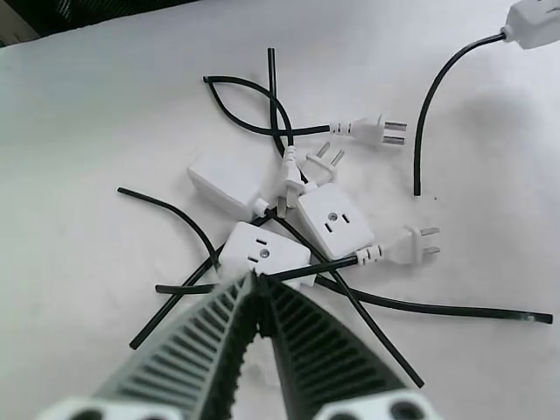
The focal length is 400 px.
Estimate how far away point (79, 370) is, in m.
0.21
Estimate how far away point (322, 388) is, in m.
0.09
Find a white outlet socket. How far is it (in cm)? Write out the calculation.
Position in the image: (267, 253)
Edge pixels: (226, 243), (299, 267)
Size in the image = sqrt((299 - 226)^2 + (267 - 243)^2) = 77 px
True size ≈ 4.2 cm
Depth = focal length * true size / size in the image = 400 * 4.2 / 77 = 21.8 cm
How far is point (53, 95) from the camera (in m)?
0.29
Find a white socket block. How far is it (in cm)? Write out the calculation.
Position in the image: (329, 213)
Edge pixels: (318, 188), (351, 253)
Size in the image = sqrt((351 - 318)^2 + (253 - 188)^2) = 73 px
True size ≈ 4.0 cm
Depth = focal length * true size / size in the image = 400 * 4.0 / 73 = 21.9 cm
